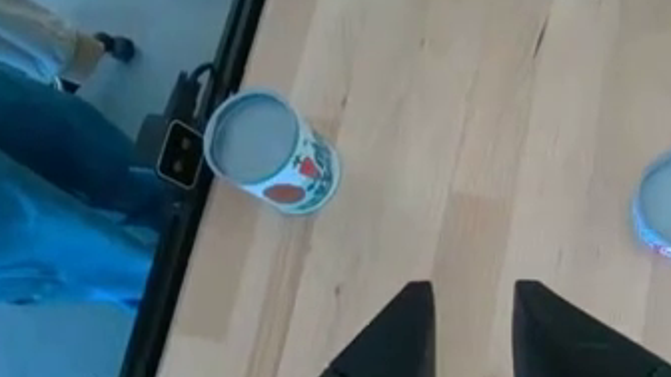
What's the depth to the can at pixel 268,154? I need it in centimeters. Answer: Around 41.9 cm
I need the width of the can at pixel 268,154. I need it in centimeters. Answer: Around 5.9 cm
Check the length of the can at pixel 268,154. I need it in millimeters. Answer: Around 101 mm
